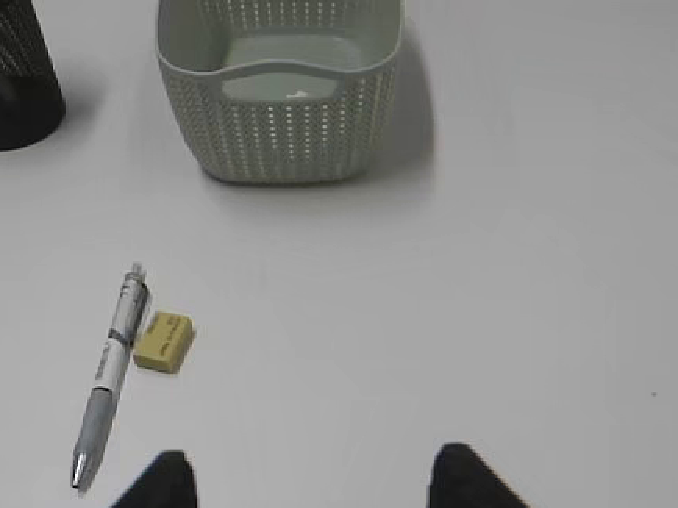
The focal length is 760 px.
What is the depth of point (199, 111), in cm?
44.7
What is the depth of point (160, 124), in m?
0.539
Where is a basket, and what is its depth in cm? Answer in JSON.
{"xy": [280, 71], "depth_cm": 43.2}
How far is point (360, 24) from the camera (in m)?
0.580
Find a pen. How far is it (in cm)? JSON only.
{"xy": [107, 377], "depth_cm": 39.5}
